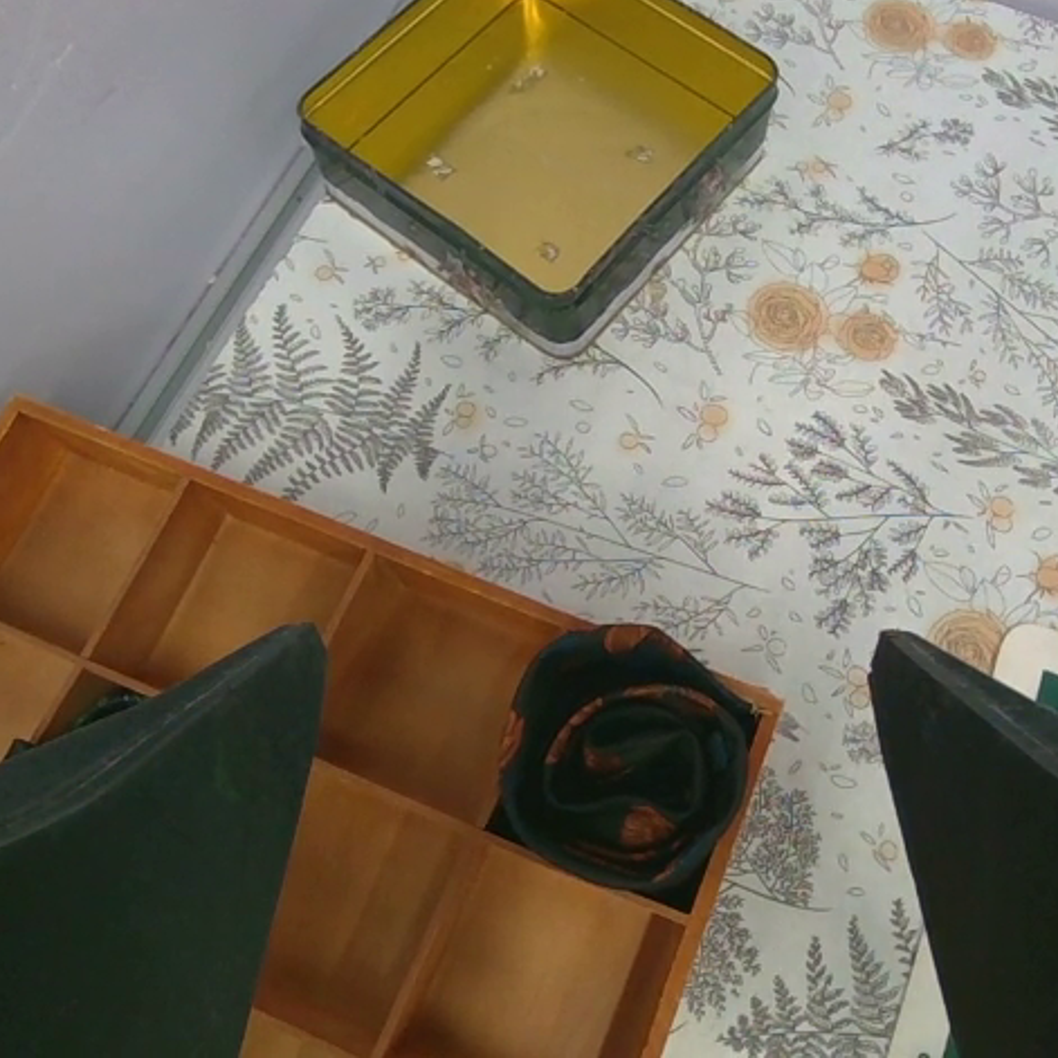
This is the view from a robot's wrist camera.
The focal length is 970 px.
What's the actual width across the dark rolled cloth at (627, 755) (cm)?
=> 8.9cm
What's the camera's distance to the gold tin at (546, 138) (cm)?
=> 50.8cm
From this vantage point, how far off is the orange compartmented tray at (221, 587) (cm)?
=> 42.4cm
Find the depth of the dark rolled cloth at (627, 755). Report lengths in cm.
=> 35.5cm
